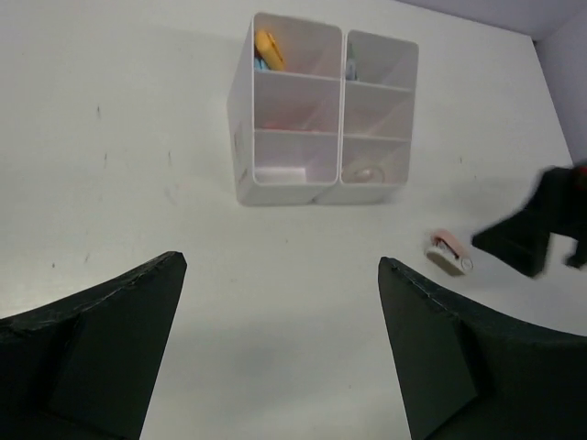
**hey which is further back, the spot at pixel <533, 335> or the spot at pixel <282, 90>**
The spot at pixel <282, 90>.

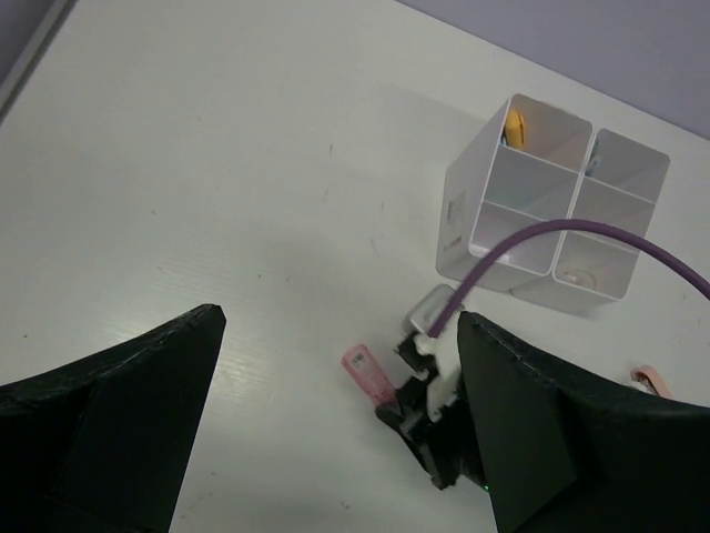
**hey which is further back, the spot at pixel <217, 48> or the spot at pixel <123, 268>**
The spot at pixel <217, 48>.

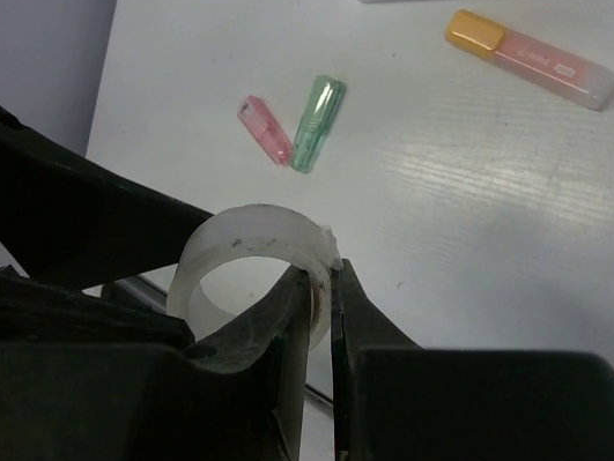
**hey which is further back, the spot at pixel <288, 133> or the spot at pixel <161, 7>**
The spot at pixel <161, 7>.

